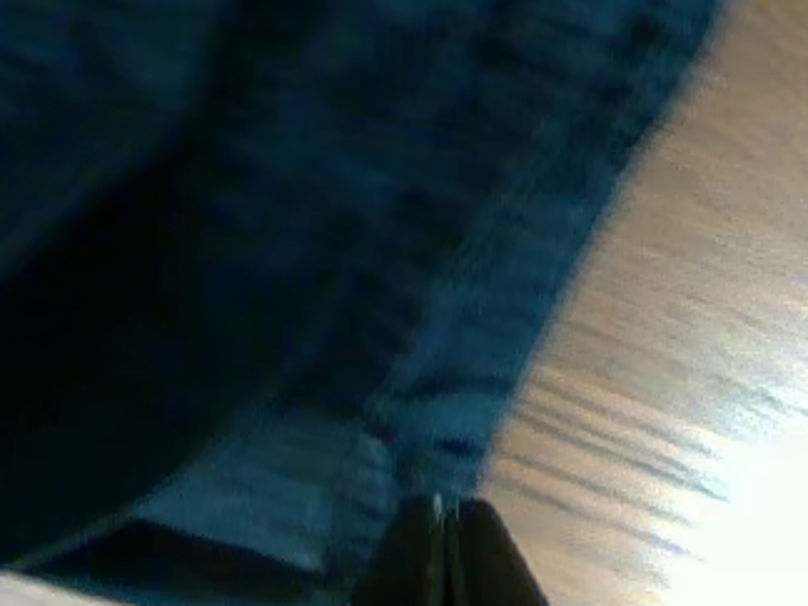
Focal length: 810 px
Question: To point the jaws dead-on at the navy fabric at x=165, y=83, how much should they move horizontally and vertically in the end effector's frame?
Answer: 62 mm to the left; 29 mm up

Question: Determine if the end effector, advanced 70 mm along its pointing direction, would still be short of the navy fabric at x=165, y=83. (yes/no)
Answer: yes

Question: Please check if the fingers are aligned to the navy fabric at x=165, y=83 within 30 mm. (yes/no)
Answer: no

